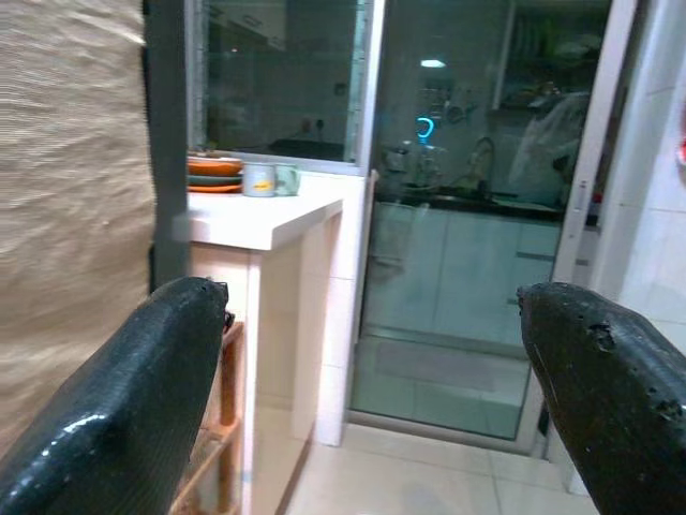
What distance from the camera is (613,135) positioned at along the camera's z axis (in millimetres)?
1063

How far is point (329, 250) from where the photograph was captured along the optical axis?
1092 mm

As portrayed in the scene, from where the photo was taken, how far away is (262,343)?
0.751 m

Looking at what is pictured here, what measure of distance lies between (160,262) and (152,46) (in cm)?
22.5

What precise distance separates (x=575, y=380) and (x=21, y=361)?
0.382 m

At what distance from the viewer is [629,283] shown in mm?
1005

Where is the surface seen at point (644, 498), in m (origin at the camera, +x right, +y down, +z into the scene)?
(0.045, 0.037, 0.066)

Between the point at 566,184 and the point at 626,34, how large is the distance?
0.361 m

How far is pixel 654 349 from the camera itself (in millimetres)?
66

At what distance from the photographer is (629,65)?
3.378ft

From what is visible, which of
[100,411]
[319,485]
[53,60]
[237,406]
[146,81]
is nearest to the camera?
[100,411]

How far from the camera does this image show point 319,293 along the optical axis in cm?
106.6

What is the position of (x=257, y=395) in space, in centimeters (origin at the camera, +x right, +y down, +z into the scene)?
(-15.6, 25.4, 76.4)

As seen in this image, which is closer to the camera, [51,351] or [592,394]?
[592,394]

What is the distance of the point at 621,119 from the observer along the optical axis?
3.447ft

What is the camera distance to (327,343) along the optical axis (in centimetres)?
117.6

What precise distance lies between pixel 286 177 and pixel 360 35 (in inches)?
16.17

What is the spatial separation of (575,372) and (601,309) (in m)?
0.013

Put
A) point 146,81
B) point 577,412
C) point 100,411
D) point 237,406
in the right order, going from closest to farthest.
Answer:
1. point 100,411
2. point 577,412
3. point 146,81
4. point 237,406

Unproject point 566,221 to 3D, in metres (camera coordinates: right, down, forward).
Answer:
(0.575, -0.079, 1.125)

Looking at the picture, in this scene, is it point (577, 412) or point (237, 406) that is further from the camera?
point (237, 406)

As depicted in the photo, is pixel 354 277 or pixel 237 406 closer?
pixel 237 406
